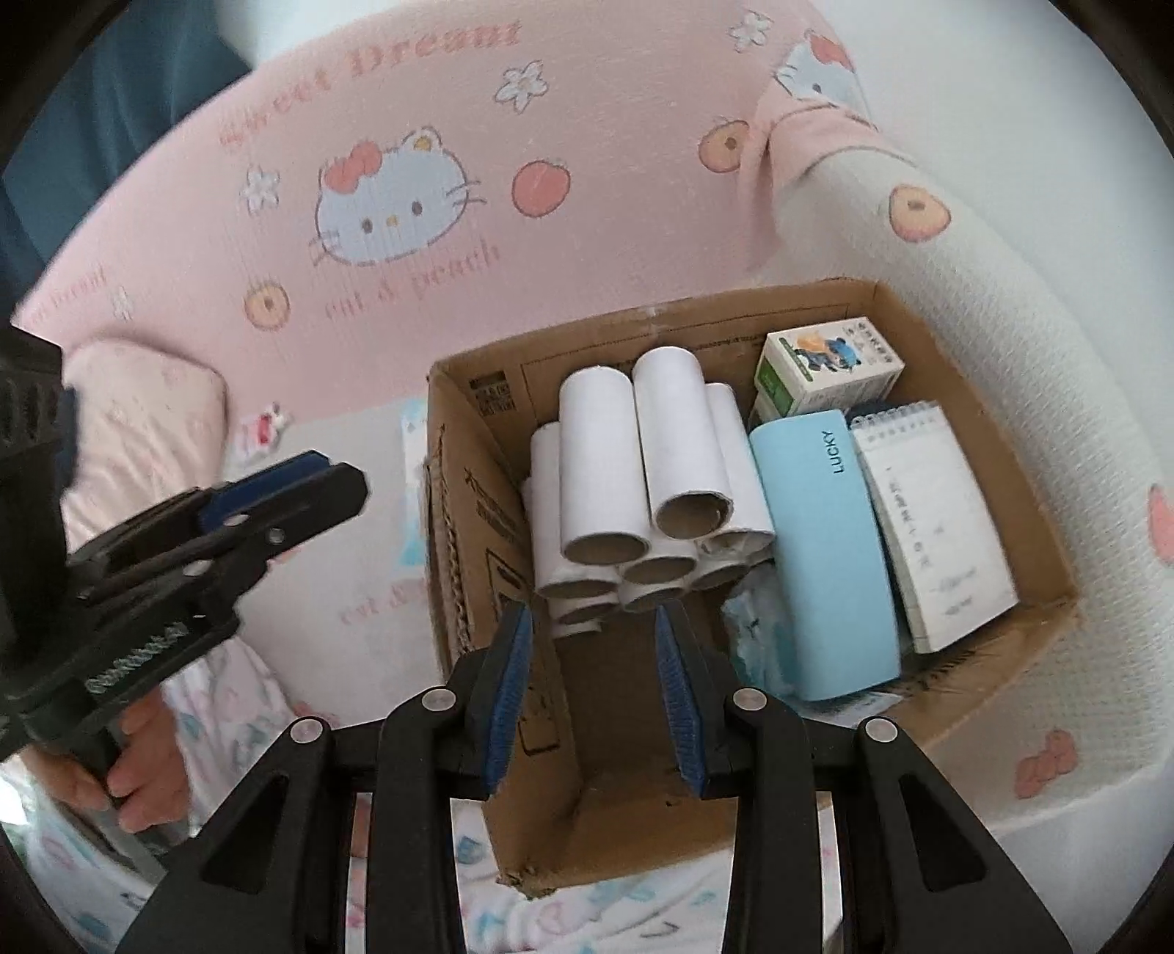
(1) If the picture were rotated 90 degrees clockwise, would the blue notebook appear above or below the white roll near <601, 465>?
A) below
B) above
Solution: A
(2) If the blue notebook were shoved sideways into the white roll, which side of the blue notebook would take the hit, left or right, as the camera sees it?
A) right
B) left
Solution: B
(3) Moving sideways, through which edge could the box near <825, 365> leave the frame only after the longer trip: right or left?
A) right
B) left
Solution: B
